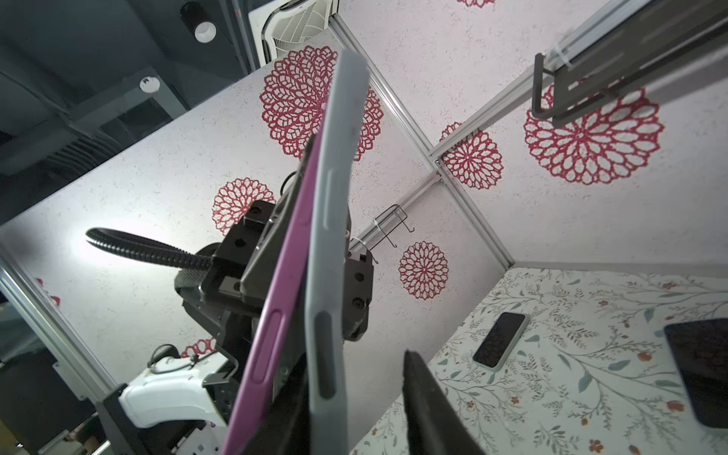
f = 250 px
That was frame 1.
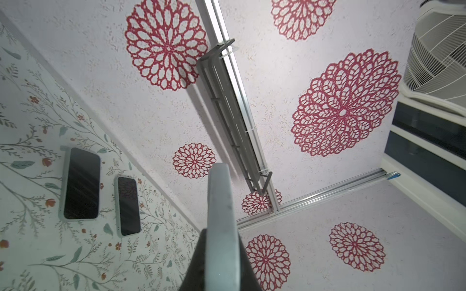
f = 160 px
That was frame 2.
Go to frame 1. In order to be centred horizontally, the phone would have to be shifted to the left.
